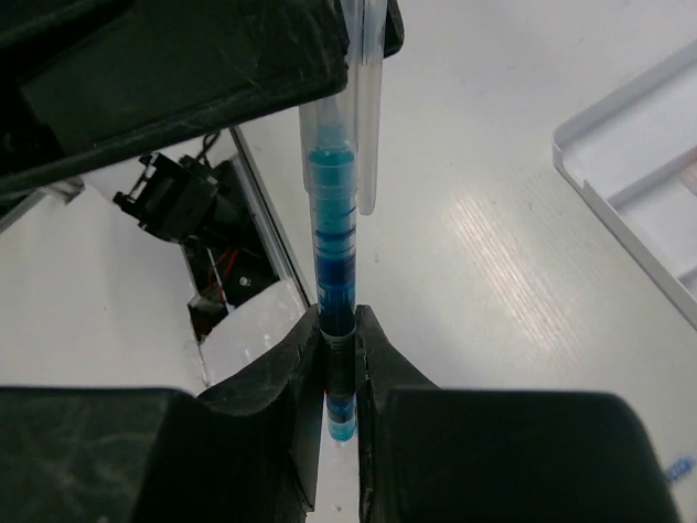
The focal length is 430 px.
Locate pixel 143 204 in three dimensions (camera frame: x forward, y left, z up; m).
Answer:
(0.417, 0.196, 0.054)

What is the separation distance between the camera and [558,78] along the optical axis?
433 mm

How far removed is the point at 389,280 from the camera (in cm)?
44.6

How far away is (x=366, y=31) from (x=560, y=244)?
36.2 centimetres

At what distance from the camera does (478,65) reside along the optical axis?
0.48 meters

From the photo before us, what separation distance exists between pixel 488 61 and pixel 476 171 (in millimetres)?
136

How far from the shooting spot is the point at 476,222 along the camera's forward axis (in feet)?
1.40

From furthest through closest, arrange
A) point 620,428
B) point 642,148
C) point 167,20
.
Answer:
point 642,148 → point 167,20 → point 620,428

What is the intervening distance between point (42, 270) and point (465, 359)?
680 millimetres

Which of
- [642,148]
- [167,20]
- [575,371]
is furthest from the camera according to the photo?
[642,148]

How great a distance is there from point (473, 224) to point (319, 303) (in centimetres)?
34.0

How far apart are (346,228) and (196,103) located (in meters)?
0.04

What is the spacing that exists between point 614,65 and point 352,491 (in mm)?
478

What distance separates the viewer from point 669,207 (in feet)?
1.16

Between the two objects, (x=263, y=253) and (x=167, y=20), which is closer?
(x=167, y=20)

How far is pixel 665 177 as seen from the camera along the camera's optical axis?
1.186 feet

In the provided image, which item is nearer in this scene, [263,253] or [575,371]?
[575,371]

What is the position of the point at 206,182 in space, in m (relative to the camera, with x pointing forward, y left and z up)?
(0.444, 0.145, 0.081)

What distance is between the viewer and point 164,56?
80mm

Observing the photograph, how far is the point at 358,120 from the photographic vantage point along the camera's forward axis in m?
0.09

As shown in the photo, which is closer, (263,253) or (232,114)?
(232,114)

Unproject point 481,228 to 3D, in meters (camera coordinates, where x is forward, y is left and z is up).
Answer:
(0.422, -0.130, 0.032)

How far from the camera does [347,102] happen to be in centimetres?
8.5
